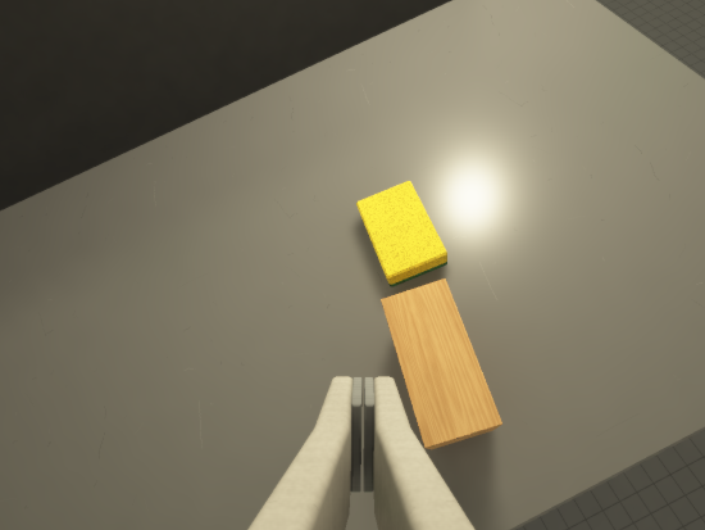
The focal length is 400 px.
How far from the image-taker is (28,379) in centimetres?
46.4

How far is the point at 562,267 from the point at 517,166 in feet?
0.417

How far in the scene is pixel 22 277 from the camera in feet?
1.740

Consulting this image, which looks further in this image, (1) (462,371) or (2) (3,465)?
(2) (3,465)

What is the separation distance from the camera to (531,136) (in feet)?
1.460

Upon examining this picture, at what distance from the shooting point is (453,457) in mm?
335

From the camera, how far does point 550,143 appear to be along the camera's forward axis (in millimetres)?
436

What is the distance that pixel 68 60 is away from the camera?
0.635 m

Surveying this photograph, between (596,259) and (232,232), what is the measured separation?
392 mm

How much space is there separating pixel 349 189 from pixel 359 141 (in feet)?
0.235

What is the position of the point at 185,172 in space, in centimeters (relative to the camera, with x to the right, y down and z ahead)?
(-22.2, -12.4, 54.5)

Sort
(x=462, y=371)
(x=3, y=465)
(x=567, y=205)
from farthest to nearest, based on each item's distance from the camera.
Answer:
1. (x=3, y=465)
2. (x=567, y=205)
3. (x=462, y=371)

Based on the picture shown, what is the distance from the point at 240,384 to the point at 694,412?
38.9 centimetres

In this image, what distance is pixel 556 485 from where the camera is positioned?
1.016 feet

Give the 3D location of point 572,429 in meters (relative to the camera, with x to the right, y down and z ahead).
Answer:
(0.178, 0.132, 0.322)

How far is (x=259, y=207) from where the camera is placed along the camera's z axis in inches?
19.36
